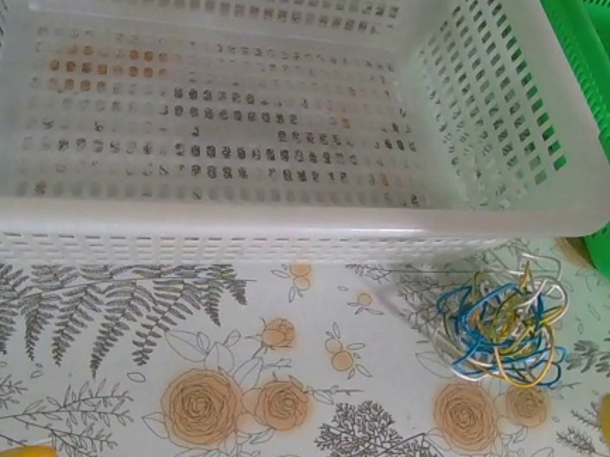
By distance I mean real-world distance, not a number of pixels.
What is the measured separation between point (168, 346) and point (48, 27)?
0.232 m

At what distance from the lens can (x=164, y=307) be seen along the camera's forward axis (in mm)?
297

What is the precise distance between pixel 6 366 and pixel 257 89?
23.4cm

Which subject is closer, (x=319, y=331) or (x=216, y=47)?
(x=319, y=331)

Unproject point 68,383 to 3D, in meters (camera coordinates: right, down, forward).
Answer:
(-0.115, 0.075, 0.265)

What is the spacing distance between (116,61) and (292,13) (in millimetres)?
131

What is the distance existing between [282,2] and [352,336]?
24.9 centimetres

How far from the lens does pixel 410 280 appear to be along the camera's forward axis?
1.121 ft

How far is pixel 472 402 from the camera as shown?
30.6 cm

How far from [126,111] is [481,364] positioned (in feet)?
0.881

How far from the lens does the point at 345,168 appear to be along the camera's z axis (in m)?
0.370

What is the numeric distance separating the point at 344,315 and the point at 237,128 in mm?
143

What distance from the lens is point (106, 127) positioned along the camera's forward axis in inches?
13.57

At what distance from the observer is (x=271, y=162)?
14.12 inches

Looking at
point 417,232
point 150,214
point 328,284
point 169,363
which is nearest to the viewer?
point 150,214

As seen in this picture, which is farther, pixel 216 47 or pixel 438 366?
pixel 216 47

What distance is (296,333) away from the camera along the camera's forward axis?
1.001 ft

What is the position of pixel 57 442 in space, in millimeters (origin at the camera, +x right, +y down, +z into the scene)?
(-115, 99, 250)

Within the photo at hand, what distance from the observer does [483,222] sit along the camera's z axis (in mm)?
239

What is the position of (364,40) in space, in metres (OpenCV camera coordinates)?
(0.046, -0.146, 0.435)

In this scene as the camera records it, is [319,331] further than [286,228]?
Yes

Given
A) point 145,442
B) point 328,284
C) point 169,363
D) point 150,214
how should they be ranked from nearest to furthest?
point 150,214 → point 145,442 → point 169,363 → point 328,284

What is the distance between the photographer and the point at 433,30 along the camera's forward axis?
41.1 centimetres
